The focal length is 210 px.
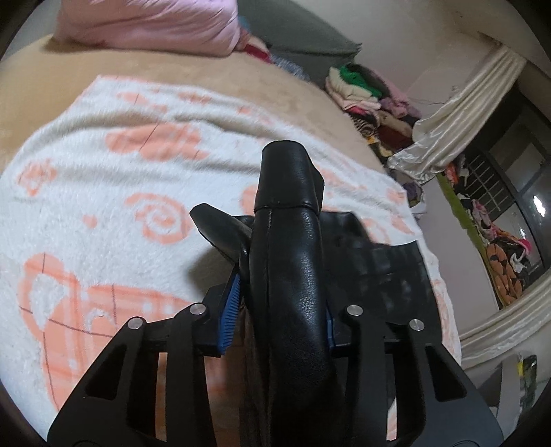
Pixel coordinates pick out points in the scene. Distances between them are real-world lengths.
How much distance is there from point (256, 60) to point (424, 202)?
1.657m

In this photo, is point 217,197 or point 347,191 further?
point 347,191

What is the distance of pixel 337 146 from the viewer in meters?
0.648

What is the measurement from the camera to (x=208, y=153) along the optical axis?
0.853ft

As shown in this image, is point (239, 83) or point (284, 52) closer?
point (239, 83)

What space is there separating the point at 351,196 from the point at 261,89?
48.2 centimetres

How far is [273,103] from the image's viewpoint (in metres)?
0.587

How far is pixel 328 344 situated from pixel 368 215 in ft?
1.418

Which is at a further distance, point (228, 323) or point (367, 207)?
point (367, 207)

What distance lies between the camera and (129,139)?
0.197m

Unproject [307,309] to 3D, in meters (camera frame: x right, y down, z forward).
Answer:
(0.012, 0.035, 0.073)

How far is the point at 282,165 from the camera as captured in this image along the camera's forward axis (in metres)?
0.117

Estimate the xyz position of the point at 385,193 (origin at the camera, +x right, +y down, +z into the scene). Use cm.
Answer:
(36.7, -8.1, 62.9)

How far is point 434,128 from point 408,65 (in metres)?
0.917

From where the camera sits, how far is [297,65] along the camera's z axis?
1421mm

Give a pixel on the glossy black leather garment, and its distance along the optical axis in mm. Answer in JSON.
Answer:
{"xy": [289, 275], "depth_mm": 81}

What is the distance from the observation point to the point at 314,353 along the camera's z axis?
0.063 metres

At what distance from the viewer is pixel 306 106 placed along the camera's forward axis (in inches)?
31.86
